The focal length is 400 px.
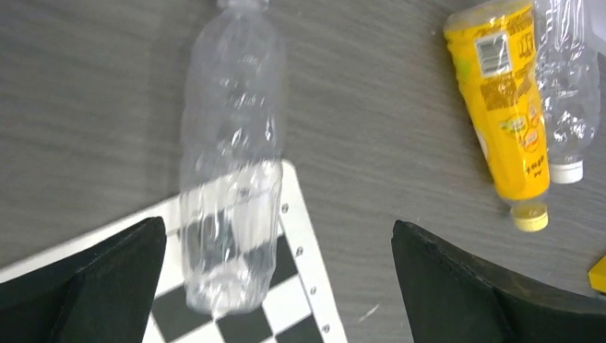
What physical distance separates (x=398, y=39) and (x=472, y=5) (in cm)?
9.3

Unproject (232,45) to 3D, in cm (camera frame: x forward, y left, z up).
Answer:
(23.0, 4.1, 7.3)

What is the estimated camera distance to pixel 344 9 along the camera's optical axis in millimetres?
313

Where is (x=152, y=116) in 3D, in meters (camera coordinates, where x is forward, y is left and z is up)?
(0.254, 0.098, 0.036)

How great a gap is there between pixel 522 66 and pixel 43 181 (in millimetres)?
355

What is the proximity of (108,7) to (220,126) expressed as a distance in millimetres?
103

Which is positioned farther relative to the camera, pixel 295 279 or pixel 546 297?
pixel 295 279

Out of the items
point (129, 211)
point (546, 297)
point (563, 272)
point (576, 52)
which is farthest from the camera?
point (563, 272)

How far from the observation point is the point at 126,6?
241 millimetres

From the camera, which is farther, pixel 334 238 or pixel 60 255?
pixel 334 238

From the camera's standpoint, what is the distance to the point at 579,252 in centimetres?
49.8

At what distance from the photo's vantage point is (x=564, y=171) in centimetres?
41.1

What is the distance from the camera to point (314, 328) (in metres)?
0.328

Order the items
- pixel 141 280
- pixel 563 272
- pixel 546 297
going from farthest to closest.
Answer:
pixel 563 272 > pixel 141 280 > pixel 546 297

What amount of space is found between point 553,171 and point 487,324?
40.4cm

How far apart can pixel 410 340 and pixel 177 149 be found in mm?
282

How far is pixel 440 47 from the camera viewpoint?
14.23 inches

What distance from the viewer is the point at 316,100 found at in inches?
12.17

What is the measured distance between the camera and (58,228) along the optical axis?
0.235 metres

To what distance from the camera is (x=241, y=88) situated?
23.2 cm

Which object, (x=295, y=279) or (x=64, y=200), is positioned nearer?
(x=64, y=200)

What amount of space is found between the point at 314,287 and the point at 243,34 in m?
0.201

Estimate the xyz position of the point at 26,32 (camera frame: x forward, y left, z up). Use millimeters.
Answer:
(218, 158, 79)
